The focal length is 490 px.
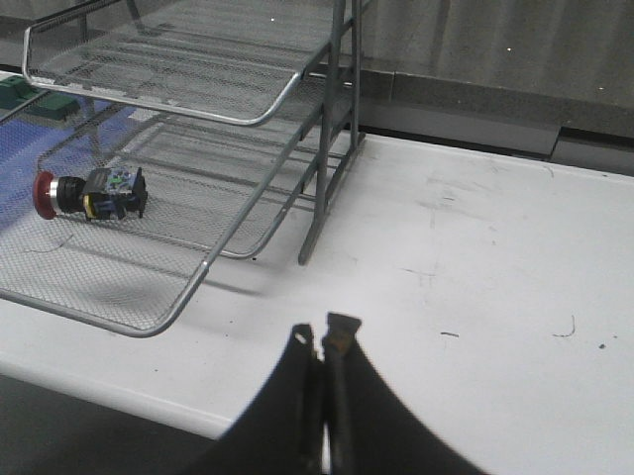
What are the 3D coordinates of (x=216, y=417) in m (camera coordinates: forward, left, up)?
(0.359, 0.071, -0.140)

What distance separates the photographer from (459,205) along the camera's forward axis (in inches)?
22.87

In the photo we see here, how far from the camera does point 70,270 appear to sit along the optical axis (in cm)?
46.8

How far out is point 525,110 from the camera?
0.629 meters

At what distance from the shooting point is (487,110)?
0.644m

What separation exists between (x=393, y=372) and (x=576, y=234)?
11.61 inches

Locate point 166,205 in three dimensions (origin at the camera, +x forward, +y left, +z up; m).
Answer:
(0.546, 0.164, 0.023)

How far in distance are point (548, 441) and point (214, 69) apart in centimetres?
41.7

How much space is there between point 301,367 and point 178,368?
327 mm

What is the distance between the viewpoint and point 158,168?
0.599 metres

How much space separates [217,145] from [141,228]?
174 mm

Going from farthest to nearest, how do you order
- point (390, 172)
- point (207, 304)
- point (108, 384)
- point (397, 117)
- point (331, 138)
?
point (397, 117), point (390, 172), point (331, 138), point (207, 304), point (108, 384)

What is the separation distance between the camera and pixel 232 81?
446 millimetres

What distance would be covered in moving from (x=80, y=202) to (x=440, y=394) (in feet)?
1.030

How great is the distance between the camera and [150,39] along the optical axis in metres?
0.527

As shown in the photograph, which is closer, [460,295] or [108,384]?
[108,384]

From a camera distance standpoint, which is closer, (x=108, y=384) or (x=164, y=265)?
(x=108, y=384)

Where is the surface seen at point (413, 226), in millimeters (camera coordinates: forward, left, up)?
(546, -111, 0)

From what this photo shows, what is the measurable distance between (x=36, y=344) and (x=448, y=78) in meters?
0.545

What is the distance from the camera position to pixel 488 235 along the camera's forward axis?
539mm

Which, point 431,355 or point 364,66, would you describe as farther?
point 364,66

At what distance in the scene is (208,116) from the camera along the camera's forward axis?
393mm

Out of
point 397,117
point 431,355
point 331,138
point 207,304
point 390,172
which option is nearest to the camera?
point 431,355
